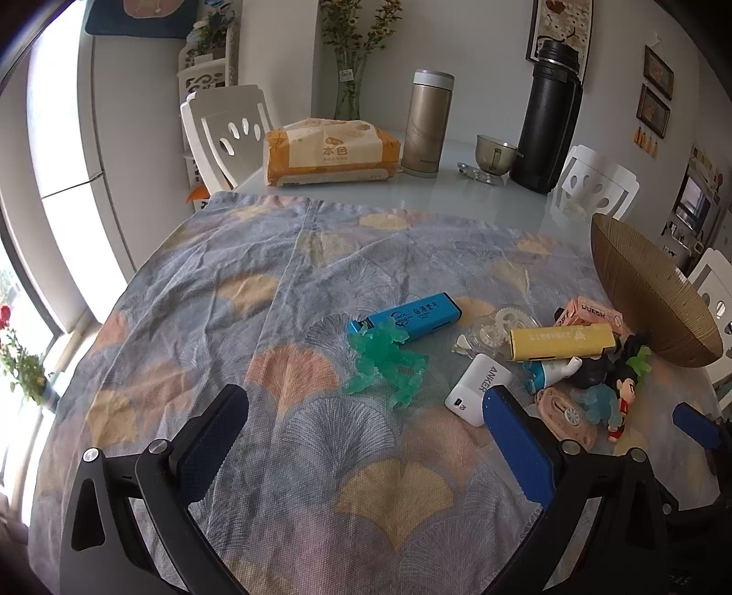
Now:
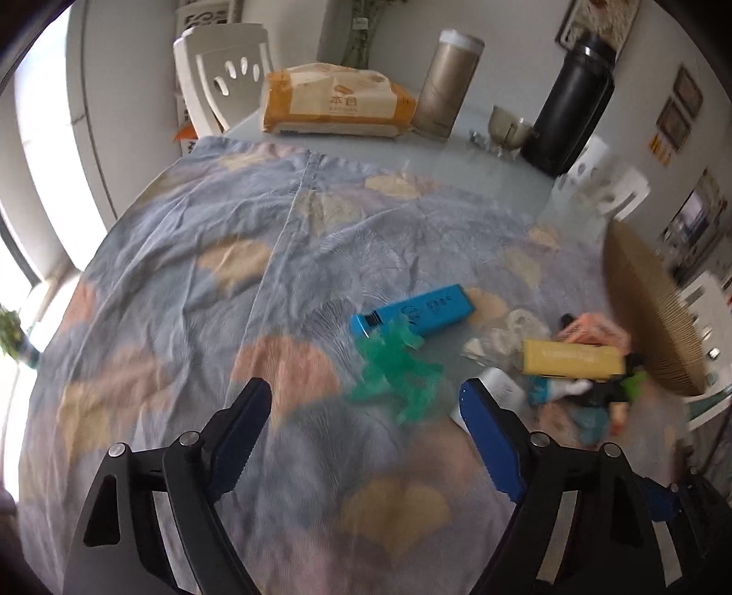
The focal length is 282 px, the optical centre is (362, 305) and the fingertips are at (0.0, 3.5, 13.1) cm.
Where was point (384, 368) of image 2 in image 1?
[375, 360]
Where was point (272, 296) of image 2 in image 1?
[281, 314]
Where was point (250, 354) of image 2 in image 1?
[262, 360]
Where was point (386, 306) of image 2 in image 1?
[377, 314]
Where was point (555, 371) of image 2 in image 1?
[544, 353]
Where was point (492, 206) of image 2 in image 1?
[480, 226]
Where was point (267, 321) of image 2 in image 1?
[276, 334]
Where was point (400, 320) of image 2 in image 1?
[389, 322]
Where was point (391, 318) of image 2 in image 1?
[381, 321]
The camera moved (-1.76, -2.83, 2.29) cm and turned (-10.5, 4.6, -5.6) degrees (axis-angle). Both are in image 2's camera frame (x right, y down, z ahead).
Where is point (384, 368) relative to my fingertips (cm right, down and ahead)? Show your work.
Same point in image 1: (375, 360)
Lens distortion: small
With the camera's turn undone = (375, 360) rotated by (10.5, -4.6, 5.6) degrees = (349, 308)
Shift in y = 308 - 368 = -60 px
Pixels from centre = 308 - 305 = 3 px
Depth = (focal length * move down - pixels from centre * move ahead) / shift = (282 * (-2.83) - 3 * 2.29) / (-60) = (-798.06 - 6.87) / (-60) = -804.93 / (-60) = 13.4 cm
Right of the camera = (x - centre x) * depth / focal length = (384 - 362) * 13.4 / 282 = 1.0 cm
Down from the camera = (y - centre y) * depth / focal length = (368 - 305) * 13.4 / 282 = 3.0 cm
Offset = (right, down, depth) - fingertips = (1.0, 3.0, 13.4) - (0.0, 3.5, 13.1) = (1.0, -0.5, 0.3) cm
If I closed now, would that point be between the fingertips? yes
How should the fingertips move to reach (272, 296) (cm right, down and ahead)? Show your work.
Same point in image 1: (281, 314)
Lens distortion: small
With the camera's turn undone = (281, 314) rotated by (10.5, -4.6, 5.6) degrees = (257, 252)
Shift in y = 252 - 296 = -44 px
Pixels from centre = 252 - 305 = -53 px
Depth = (focal length * move down - pixels from centre * move ahead) / shift = (282 * (-2.83) - (-53) * 2.29) / (-44) = (-798.06 - (-121.37)) / (-44) = -676.69 / (-44) = 15.4 cm
Right of the camera: about -5.1 cm
Down from the camera: about -0.5 cm
Offset = (right, down, depth) - fingertips = (-5.1, -0.5, 15.4) - (0.0, 3.5, 13.1) = (-5.1, -4.0, 2.3) cm
If I closed now, would that point be between the fingertips? no
